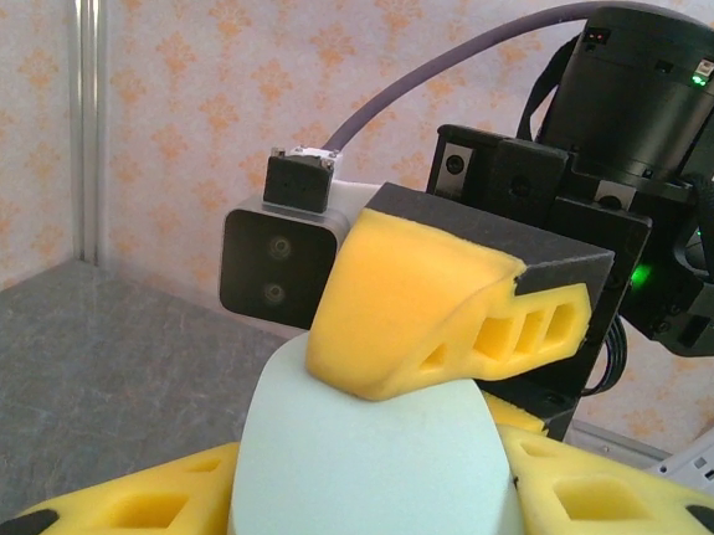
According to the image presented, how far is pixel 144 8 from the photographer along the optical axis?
658 mm

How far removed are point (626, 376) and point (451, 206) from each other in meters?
0.681

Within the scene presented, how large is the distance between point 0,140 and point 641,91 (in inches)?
28.42

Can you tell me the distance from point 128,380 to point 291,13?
494 mm

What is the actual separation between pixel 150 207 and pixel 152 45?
0.238m

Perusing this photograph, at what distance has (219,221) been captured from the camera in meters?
0.751

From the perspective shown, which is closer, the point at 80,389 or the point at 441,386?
the point at 441,386

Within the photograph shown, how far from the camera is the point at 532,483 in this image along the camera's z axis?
2.69 inches

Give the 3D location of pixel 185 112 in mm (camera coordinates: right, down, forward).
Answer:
(-244, -221, 698)

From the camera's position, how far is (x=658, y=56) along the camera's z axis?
0.546ft

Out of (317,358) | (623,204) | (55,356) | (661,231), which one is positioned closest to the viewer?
(317,358)

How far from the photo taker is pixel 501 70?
0.576m

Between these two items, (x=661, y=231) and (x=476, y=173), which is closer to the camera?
(x=476, y=173)

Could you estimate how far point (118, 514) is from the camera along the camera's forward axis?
6.6cm

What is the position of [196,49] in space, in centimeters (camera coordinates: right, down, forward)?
(-21.7, -29.5, 66.1)

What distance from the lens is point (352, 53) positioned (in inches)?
24.12

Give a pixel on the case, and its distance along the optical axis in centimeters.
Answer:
(374, 469), 6.6 centimeters

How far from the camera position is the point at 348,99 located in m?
0.635
